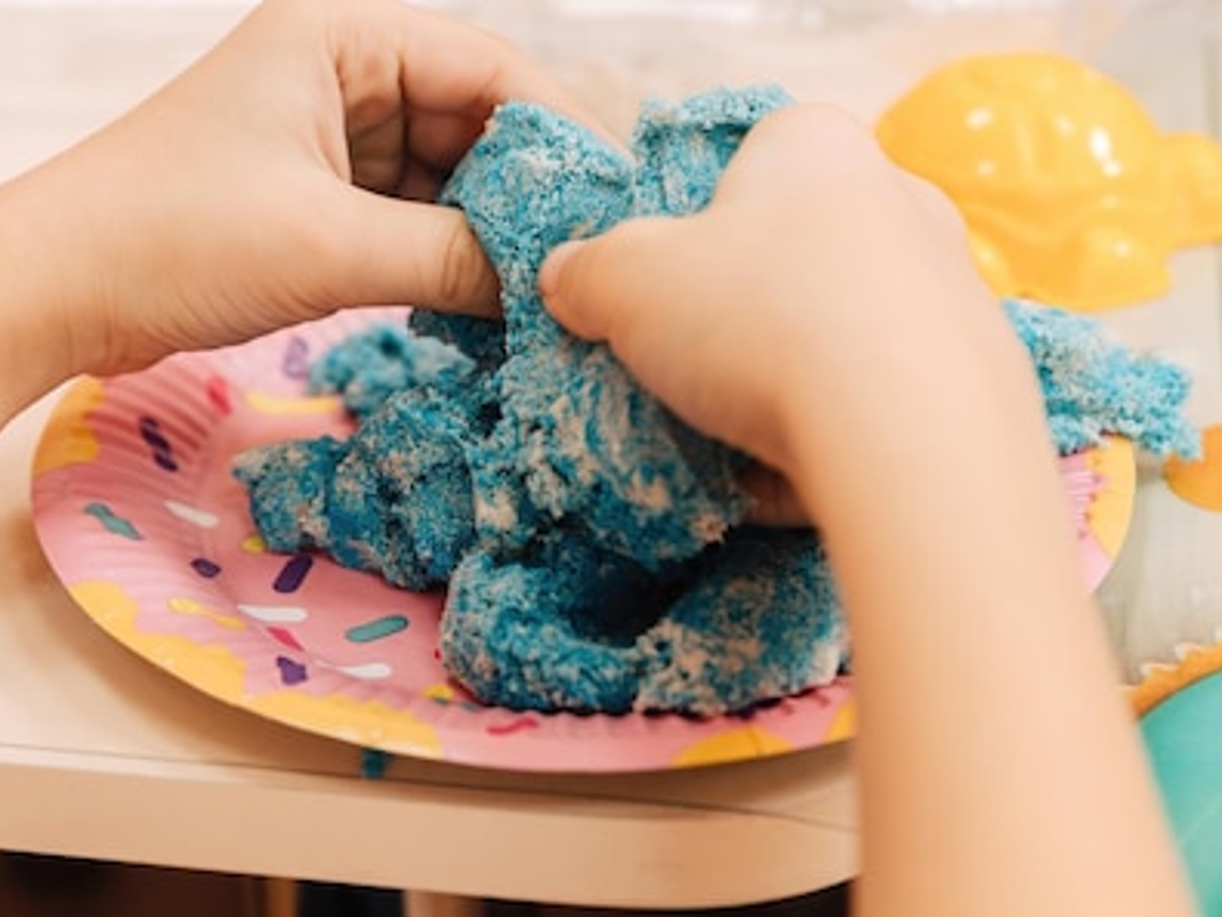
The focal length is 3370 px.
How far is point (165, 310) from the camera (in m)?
0.575
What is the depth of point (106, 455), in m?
0.590
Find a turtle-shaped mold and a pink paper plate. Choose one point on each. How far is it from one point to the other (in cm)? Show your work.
Turtle-shaped mold: at (1063, 177), depth ≈ 67.6 cm
Pink paper plate: at (310, 609), depth ≈ 57.0 cm
Gap across the image ≈ 16.2 cm
Depth gap = 67.6 - 57.0 = 10.6 cm
Total distance = sqrt(gap across the image^2 + depth gap^2) = sqrt(16.2^2 + 10.6^2) = 19.4 cm
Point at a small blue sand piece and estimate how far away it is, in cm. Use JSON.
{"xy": [1103, 384], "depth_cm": 59.7}
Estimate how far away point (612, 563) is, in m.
0.552
